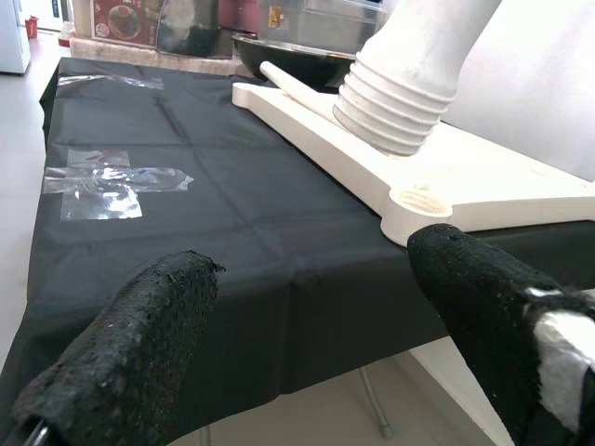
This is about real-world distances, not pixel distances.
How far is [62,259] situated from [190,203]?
0.400 feet

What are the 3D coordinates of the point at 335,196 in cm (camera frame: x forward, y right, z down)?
(42.5, 4.0, -3.6)

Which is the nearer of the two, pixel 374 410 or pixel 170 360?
pixel 170 360

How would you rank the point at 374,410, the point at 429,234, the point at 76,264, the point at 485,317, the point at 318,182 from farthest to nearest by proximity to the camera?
the point at 374,410, the point at 318,182, the point at 76,264, the point at 429,234, the point at 485,317

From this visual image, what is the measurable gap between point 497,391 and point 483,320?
14 millimetres

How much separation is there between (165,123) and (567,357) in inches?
22.17

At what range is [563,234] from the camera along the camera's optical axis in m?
0.410

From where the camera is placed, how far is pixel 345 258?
322mm

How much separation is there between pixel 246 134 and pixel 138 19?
2.969ft

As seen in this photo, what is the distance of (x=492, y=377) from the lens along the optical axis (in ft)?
0.239

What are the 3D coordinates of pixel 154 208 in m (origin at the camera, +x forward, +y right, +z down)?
(0.331, -0.127, -0.017)

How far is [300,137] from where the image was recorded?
1.674 feet

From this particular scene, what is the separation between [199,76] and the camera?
87.5 centimetres

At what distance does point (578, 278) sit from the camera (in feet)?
1.507

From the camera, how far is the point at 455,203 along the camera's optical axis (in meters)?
0.323

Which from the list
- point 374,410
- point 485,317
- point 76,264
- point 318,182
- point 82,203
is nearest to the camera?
point 485,317

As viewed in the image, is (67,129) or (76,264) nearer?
(76,264)

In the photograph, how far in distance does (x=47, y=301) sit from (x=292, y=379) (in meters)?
0.189

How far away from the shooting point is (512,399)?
68mm

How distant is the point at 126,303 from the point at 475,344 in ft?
0.223

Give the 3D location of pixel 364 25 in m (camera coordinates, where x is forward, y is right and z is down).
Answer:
(1.068, 0.186, -0.581)

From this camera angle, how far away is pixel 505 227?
0.379 meters

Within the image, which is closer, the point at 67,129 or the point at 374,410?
the point at 67,129
